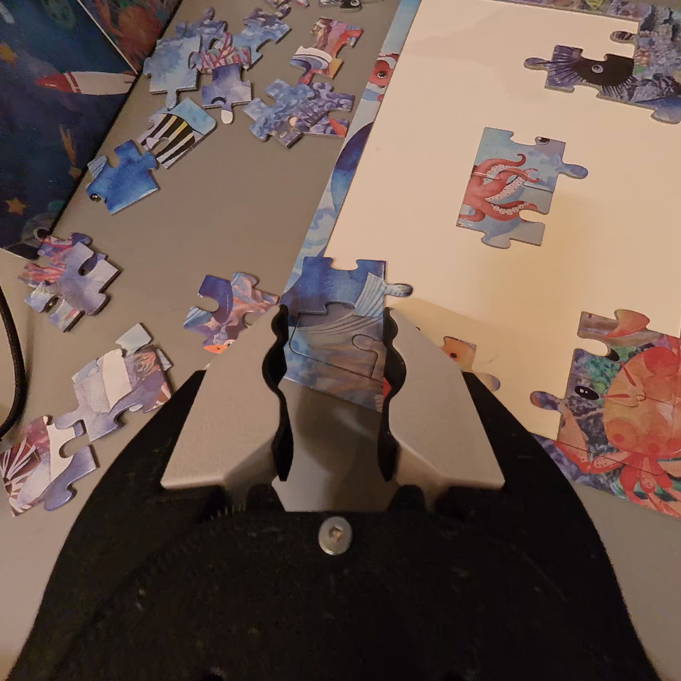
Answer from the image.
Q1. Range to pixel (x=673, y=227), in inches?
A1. Depth: 6.1 in.

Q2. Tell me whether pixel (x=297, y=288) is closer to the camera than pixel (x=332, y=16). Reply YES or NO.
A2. YES

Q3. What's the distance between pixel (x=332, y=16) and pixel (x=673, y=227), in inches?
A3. Around 10.2 in, point to point.

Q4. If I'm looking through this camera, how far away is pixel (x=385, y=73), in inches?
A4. The camera is 7.5 in from pixel (x=385, y=73).

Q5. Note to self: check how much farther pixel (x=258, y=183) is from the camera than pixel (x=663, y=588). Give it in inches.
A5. by 2.3 in

